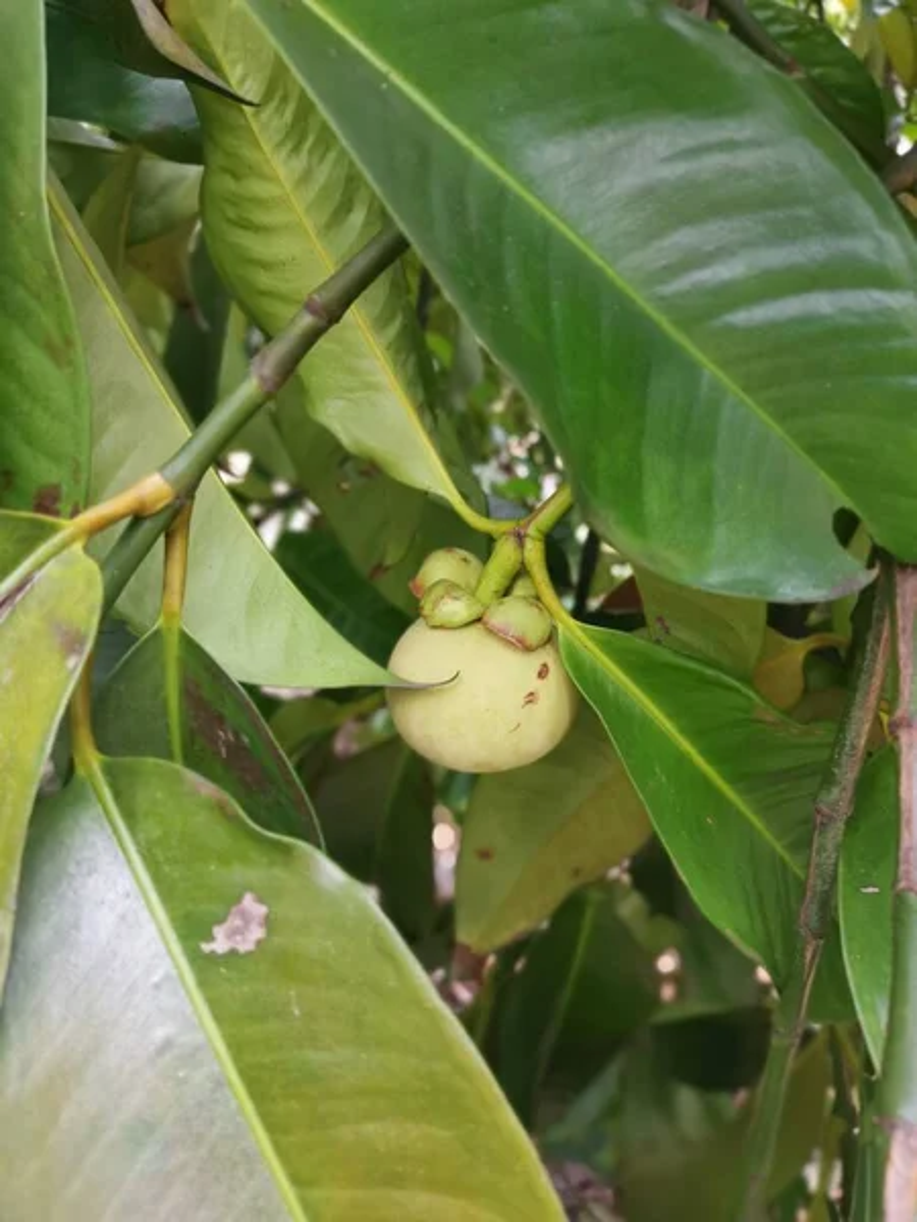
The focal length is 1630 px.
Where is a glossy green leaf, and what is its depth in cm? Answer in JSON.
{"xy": [219, 526], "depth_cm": 40.5}
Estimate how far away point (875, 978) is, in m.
0.34
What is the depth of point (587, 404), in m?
0.34
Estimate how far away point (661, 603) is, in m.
0.42
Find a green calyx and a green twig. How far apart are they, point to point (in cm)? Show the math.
Green calyx: pixel (447, 571), depth ≈ 41.5 cm
Green twig: pixel (251, 402), depth ≈ 36.7 cm
Gap in the image plane ≈ 5.7 cm
Depth gap = 41.5 - 36.7 = 4.8 cm
Straight-line distance = √(gap in the image plane² + depth gap²) = √(5.7² + 4.8²) = 7.5 cm
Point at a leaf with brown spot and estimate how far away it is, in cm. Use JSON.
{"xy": [543, 836], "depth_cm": 51.1}
